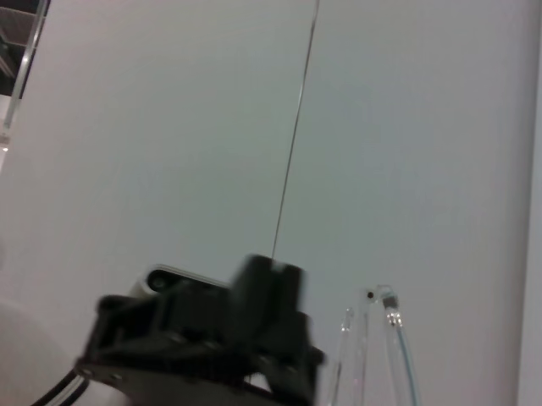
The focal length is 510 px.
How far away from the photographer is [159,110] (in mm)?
681

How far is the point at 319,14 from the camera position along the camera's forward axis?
74.3 cm

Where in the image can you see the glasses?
[393, 318]

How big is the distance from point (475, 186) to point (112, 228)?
478 millimetres

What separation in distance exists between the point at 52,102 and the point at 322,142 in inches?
14.06

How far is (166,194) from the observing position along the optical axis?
65.6cm

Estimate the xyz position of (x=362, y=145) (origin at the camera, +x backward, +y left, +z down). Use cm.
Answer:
(-69.8, -11.7, -8.0)

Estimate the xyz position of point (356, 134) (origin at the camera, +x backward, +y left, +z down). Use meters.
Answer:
(-0.702, -0.110, -0.096)

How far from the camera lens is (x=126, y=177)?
657mm

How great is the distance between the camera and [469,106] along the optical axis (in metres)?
0.718

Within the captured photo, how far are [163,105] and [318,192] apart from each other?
0.772 feet

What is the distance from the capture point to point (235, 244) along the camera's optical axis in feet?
2.133

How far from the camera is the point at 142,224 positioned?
0.645 m

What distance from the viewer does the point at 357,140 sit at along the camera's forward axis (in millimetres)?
700

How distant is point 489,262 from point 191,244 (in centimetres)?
38.3
